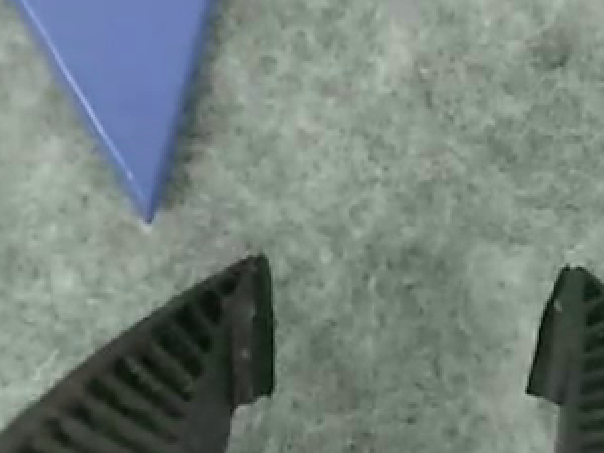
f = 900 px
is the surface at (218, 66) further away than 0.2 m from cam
Nope

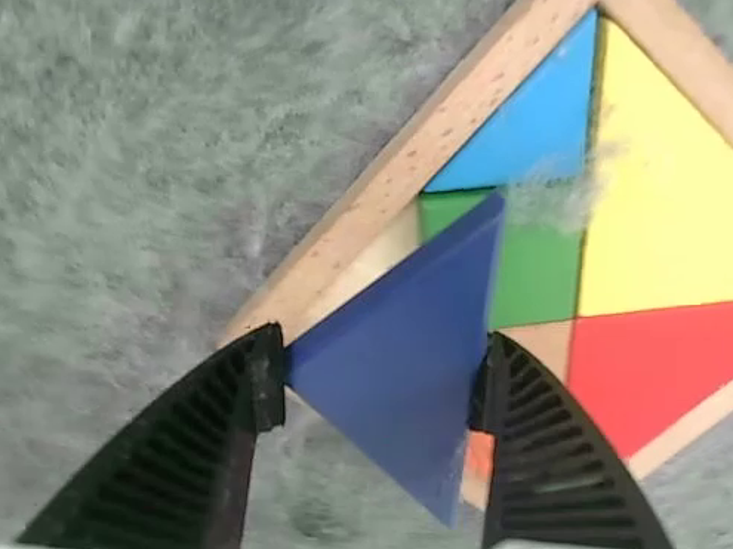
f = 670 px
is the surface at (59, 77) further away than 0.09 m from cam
Yep

